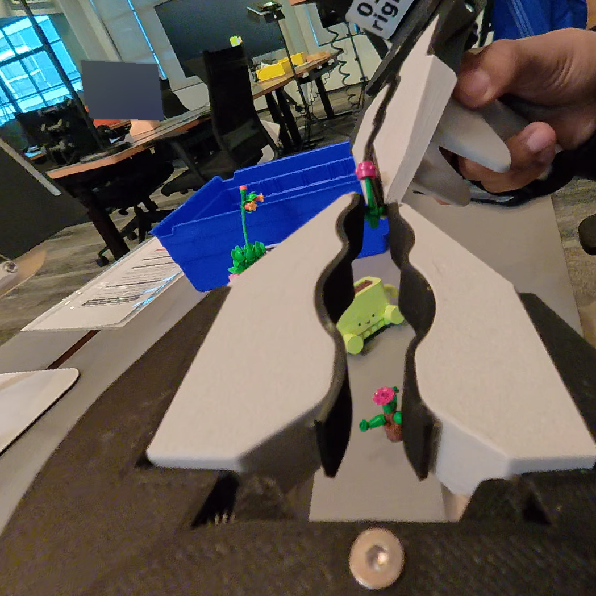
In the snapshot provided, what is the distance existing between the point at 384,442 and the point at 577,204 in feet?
6.136

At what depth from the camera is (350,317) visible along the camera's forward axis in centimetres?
40.6

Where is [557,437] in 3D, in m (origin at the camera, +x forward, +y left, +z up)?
(0.063, -0.038, -0.020)

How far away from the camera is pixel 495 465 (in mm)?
64

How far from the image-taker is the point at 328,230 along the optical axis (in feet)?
0.375

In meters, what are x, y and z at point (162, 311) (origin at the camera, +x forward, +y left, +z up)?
(0.648, 0.167, -0.012)

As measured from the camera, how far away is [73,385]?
56.5 cm

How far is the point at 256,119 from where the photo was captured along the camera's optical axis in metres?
2.641

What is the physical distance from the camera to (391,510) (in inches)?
11.06

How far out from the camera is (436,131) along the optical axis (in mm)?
165

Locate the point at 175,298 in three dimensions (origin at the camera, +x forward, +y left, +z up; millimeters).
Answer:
(670, 157, 5)

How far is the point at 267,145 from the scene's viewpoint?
2707 mm

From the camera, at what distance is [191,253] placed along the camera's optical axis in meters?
0.612
